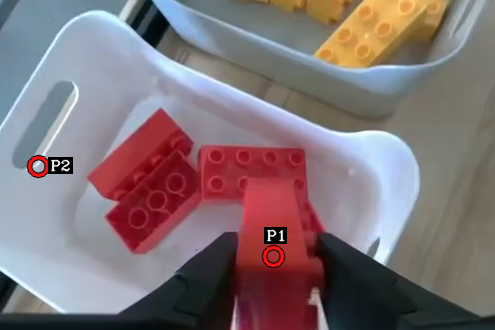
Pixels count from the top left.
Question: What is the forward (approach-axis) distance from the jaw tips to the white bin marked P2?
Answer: 107 mm

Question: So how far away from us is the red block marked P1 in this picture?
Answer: 87 mm

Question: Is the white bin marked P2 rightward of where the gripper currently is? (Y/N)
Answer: N

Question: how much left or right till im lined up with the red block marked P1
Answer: left: 4 mm

